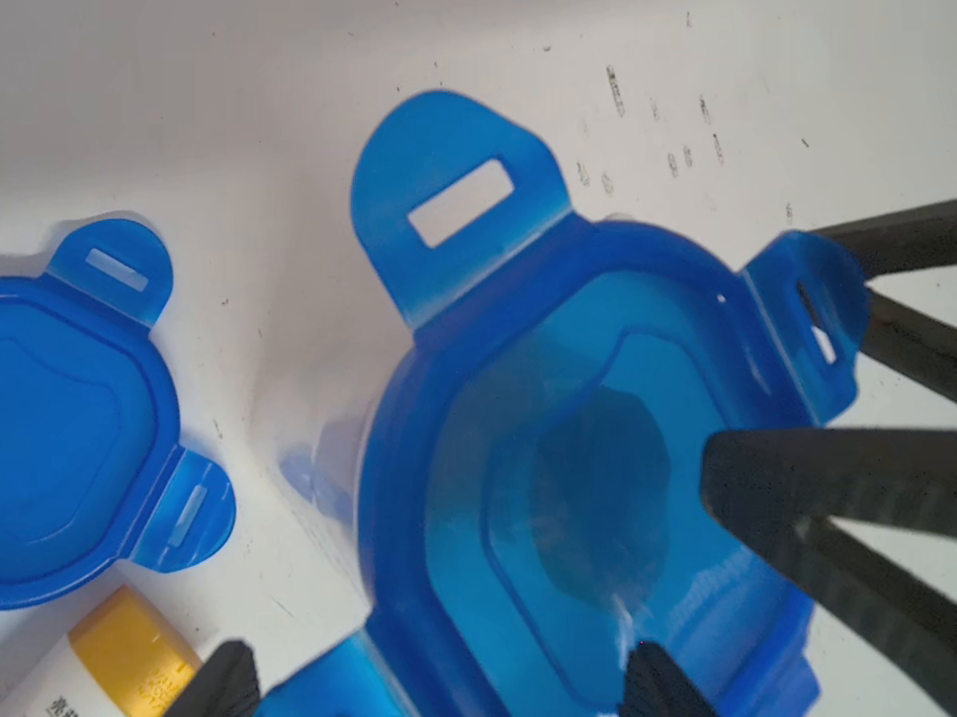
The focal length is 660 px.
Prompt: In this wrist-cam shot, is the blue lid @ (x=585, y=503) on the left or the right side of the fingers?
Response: It's right for the blue lid @ (x=585, y=503).

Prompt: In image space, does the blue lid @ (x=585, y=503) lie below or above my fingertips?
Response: In the image, the blue lid @ (x=585, y=503) is above the fingertips.

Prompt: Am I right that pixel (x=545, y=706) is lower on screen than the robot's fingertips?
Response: Yes.

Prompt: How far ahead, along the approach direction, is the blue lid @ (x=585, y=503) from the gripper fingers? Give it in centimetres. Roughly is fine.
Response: About 2 centimetres, forward only.

